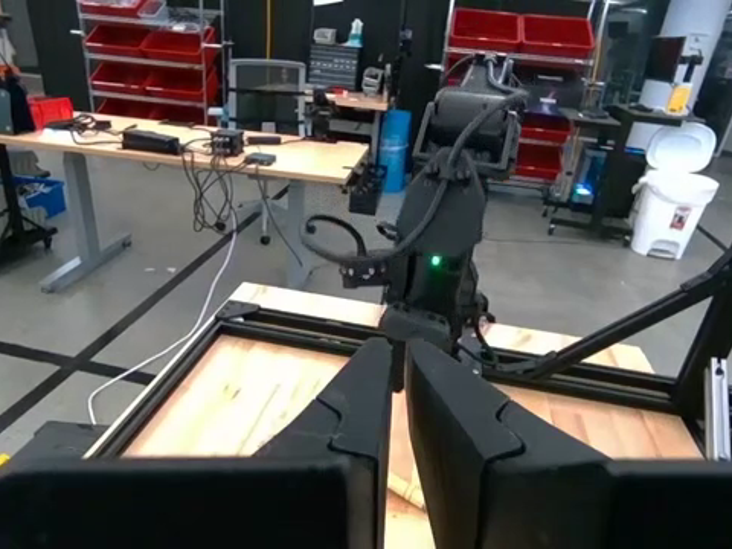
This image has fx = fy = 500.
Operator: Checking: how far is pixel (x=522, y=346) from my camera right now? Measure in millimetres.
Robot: 853 mm
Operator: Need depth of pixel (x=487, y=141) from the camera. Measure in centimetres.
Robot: 41.3 cm
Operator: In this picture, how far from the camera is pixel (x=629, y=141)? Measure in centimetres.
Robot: 382.5 cm
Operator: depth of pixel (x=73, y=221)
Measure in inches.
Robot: 107.2 in
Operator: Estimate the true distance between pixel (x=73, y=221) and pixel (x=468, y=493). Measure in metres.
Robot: 3.149 m
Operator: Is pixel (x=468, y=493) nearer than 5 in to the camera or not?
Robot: yes
